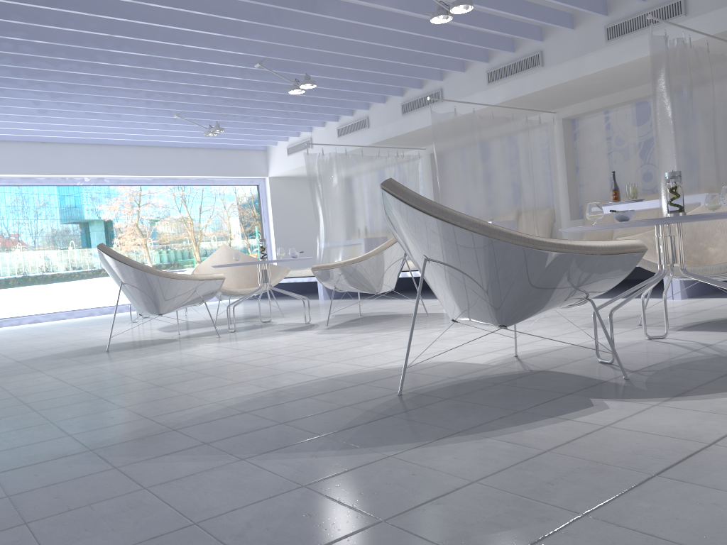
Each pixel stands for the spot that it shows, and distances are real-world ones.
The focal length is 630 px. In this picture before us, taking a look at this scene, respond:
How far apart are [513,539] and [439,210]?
1.18 m

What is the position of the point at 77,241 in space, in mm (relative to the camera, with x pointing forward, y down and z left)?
(10464, -513, 4761)

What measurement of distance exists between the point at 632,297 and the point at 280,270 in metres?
4.11

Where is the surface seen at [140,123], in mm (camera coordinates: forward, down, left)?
(8321, -1975, 2951)

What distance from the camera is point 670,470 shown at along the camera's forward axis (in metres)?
1.29

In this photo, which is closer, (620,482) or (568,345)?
(620,482)

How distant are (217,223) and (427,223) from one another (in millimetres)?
10389

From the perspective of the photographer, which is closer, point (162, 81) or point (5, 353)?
point (5, 353)

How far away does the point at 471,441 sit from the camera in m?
1.60

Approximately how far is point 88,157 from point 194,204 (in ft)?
9.62

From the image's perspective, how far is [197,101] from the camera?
733 centimetres

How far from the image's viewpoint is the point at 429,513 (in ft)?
3.88

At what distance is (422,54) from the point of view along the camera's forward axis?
666cm

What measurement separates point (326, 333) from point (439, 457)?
2781 millimetres

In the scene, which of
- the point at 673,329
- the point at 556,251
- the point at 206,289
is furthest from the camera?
the point at 206,289

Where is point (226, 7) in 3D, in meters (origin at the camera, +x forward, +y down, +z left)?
(4.91, -2.07, 1.07)

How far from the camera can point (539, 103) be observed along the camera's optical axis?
22.8 ft

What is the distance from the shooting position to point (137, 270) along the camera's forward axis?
4316 millimetres

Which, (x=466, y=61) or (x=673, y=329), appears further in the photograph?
(x=466, y=61)

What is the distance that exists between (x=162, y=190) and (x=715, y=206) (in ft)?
33.5

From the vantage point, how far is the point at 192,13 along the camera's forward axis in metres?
5.10

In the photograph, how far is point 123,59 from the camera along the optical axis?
19.0 ft

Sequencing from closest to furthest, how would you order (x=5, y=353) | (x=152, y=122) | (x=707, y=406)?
(x=707, y=406) → (x=5, y=353) → (x=152, y=122)
